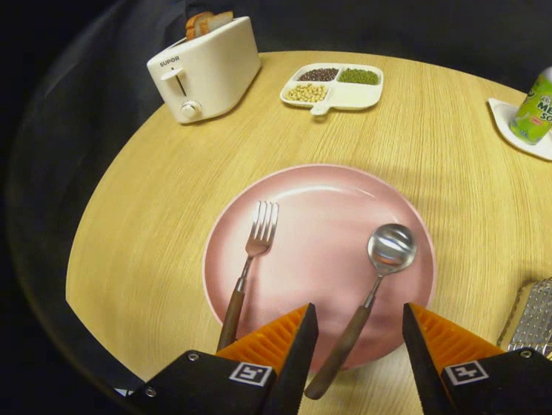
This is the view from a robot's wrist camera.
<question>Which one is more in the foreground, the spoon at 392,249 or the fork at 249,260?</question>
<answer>the spoon</answer>
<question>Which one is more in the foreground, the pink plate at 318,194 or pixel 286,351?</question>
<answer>pixel 286,351</answer>
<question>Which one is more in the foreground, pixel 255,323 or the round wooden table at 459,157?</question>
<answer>pixel 255,323</answer>
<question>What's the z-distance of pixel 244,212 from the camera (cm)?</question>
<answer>24.9 cm</answer>
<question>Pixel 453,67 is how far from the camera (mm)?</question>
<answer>404 mm</answer>
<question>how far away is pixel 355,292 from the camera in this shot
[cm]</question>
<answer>19.3 cm</answer>
